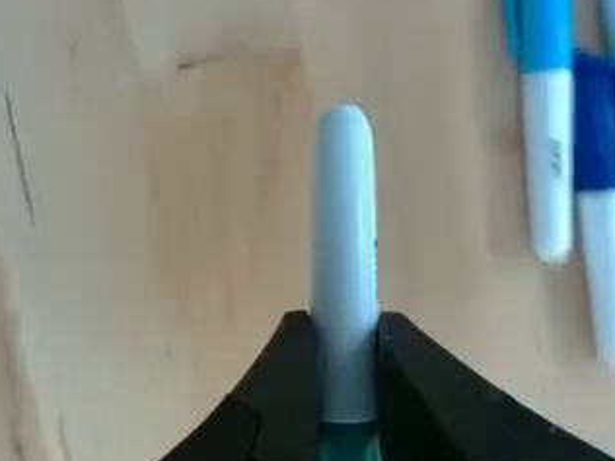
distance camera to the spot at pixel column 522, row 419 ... 0.07 metres.
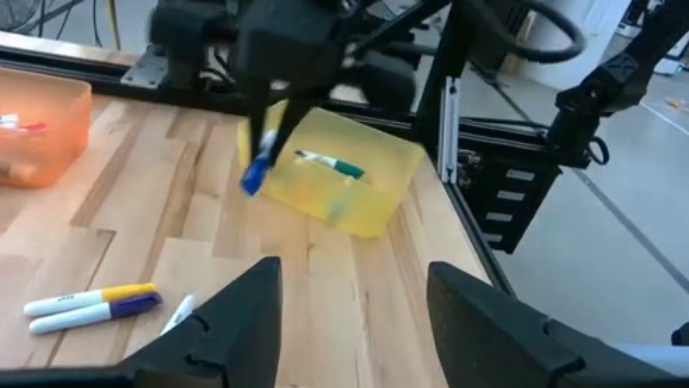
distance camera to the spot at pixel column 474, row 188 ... 0.76 metres.
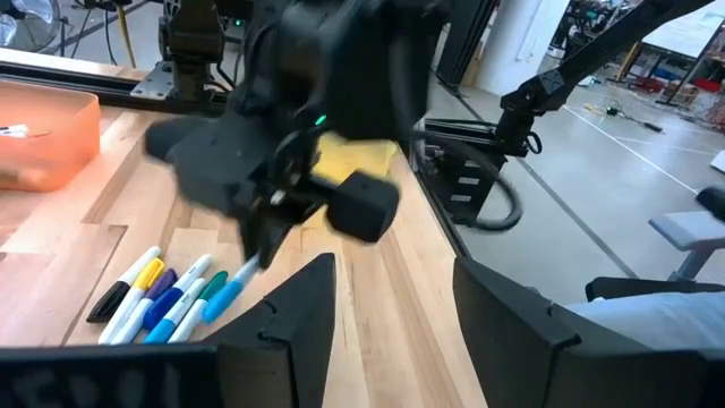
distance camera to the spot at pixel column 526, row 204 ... 2.57 metres.
